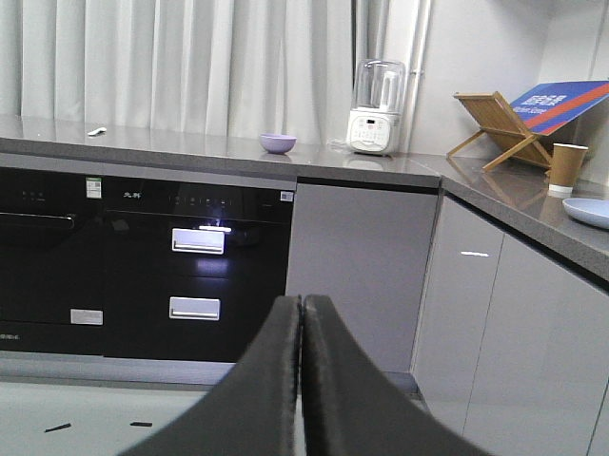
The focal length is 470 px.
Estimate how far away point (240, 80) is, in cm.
203.8
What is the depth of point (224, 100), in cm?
201.8
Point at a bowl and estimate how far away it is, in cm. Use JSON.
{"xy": [279, 142], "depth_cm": 159.4}
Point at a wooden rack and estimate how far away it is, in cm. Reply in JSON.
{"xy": [495, 127], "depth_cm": 186.6}
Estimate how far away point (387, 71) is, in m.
1.81
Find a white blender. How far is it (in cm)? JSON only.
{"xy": [373, 109], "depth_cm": 182.1}
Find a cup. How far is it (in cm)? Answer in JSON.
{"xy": [566, 169], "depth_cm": 136.2}
